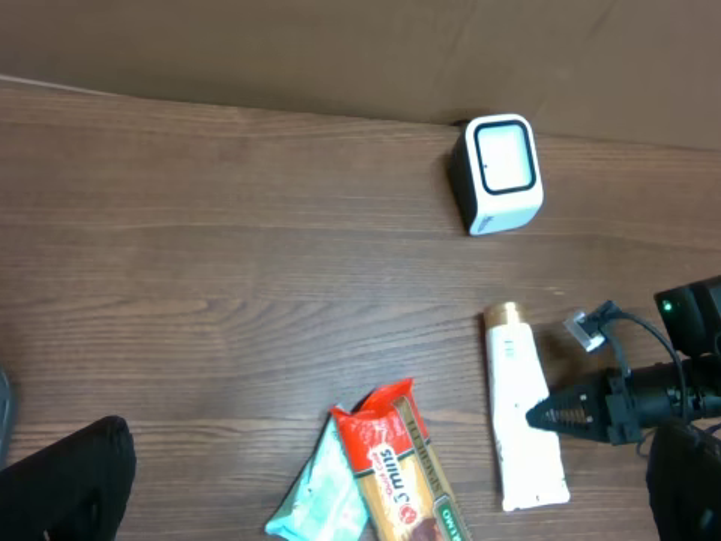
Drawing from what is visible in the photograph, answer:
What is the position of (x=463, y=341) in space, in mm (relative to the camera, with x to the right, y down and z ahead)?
(119, 82, 559)

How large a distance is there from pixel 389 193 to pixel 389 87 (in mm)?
130

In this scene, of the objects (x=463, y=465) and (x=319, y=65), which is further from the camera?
(x=319, y=65)

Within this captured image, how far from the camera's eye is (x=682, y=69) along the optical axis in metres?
0.575

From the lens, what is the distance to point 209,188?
579mm

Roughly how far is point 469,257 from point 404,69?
23.8 centimetres

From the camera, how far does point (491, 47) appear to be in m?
0.546

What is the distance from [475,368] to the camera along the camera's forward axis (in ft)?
1.803

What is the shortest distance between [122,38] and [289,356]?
38.9 cm

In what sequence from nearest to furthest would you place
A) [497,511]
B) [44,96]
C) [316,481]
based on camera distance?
[316,481], [497,511], [44,96]

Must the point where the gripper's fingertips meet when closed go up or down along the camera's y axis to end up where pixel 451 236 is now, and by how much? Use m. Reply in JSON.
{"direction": "up", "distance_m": 0.076}

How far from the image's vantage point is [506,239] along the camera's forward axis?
61.7 centimetres

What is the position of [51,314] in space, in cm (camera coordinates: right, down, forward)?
(-30.9, 4.5, 50.2)

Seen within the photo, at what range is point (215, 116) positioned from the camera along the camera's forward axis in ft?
2.014

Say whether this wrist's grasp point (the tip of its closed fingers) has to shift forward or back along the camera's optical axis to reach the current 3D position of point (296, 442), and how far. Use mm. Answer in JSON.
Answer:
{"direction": "forward", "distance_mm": 399}

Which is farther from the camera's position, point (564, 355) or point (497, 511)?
point (564, 355)

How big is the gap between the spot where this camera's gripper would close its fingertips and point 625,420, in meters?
0.427

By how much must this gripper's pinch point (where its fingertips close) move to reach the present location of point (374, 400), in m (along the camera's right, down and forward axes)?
(0.011, 0.098, 0.401)

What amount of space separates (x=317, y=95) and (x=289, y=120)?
0.159ft

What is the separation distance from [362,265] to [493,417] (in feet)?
0.732

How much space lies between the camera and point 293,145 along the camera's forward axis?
2.025ft

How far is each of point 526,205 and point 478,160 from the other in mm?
79

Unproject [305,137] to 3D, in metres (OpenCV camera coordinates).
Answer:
(-0.069, -0.169, 0.624)

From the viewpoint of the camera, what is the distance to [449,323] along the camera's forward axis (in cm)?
56.4

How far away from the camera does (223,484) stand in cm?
47.1

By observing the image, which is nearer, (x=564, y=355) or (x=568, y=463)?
(x=568, y=463)

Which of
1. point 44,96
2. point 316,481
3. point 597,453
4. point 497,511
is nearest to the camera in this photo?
point 316,481
